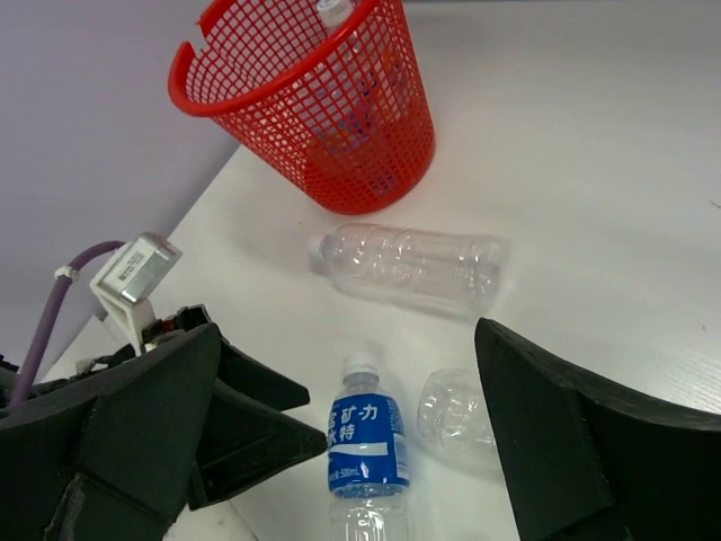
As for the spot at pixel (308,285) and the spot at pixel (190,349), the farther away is the spot at pixel (308,285).
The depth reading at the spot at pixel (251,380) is 14.3 inches.
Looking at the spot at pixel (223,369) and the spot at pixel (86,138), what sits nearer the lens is the spot at pixel (223,369).
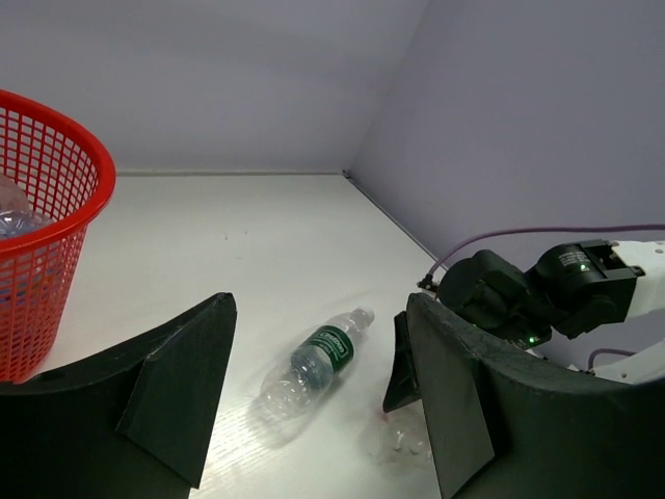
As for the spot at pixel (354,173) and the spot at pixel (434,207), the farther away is the spot at pixel (354,173).
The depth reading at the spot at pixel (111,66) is 24.5 inches.
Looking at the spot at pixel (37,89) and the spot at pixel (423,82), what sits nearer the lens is the spot at pixel (37,89).
